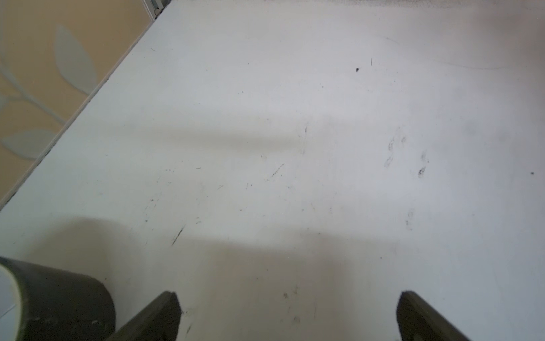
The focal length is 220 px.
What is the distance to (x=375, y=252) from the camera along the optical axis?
13.7 centimetres

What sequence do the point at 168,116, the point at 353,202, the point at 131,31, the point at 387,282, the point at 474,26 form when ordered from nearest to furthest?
the point at 387,282 < the point at 353,202 < the point at 168,116 < the point at 474,26 < the point at 131,31

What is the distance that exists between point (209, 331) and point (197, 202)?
7.9 centimetres

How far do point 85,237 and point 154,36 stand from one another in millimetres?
248

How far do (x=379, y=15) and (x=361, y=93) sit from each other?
146 mm

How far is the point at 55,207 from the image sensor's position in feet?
0.60

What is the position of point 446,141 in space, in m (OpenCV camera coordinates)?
(0.144, -0.023, 0.174)

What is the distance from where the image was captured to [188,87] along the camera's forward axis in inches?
9.59

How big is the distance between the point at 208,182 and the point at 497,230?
20.4 centimetres

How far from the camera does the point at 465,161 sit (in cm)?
16.2

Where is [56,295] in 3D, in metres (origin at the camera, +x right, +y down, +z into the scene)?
(-0.102, 0.056, 0.114)

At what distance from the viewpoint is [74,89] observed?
307 mm

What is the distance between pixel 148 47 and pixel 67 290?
0.27 metres

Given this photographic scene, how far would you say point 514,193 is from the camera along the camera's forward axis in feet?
0.47

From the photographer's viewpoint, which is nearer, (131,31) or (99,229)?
(99,229)

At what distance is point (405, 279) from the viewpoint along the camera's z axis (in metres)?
0.13

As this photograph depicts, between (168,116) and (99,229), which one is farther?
(168,116)

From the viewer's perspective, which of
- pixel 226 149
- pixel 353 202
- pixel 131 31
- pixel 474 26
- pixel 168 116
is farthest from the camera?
pixel 131 31

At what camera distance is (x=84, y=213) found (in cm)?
17.8

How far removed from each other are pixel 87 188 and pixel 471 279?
27.8cm

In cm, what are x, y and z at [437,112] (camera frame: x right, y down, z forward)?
(14.8, -4.8, 19.0)

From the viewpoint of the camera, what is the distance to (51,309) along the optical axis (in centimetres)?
10.7

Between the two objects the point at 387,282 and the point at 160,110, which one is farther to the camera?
the point at 160,110
